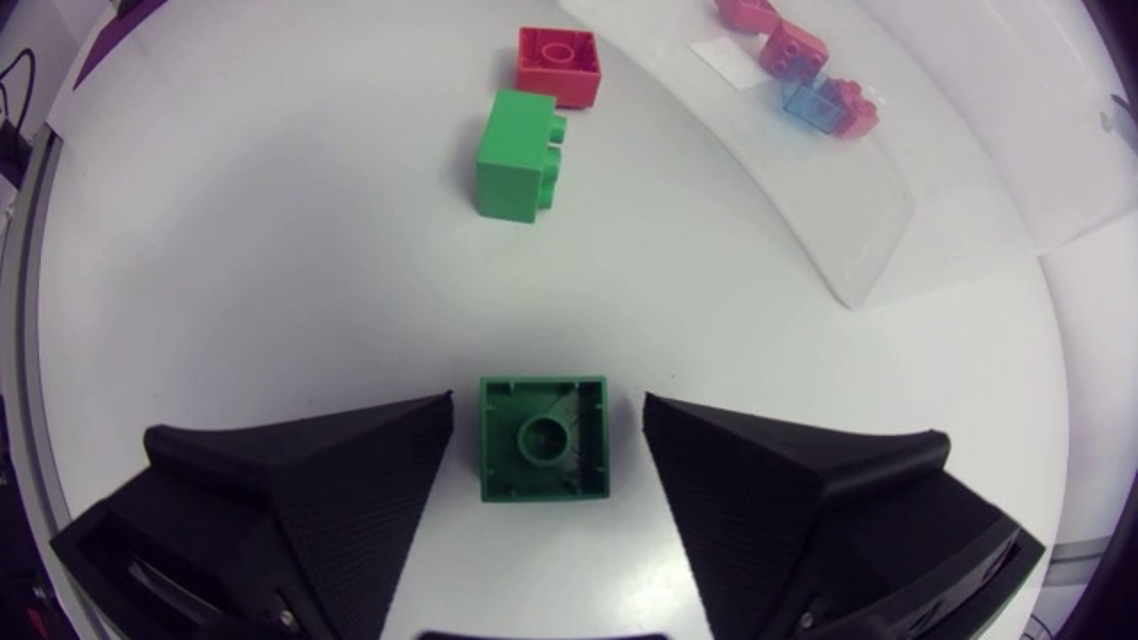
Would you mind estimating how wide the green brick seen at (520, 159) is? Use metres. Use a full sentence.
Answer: The green brick seen at (520, 159) is roughly 0.023 metres across.
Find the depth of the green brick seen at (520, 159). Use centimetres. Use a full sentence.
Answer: Measured from the camera, the green brick seen at (520, 159) is 10.9 centimetres away.
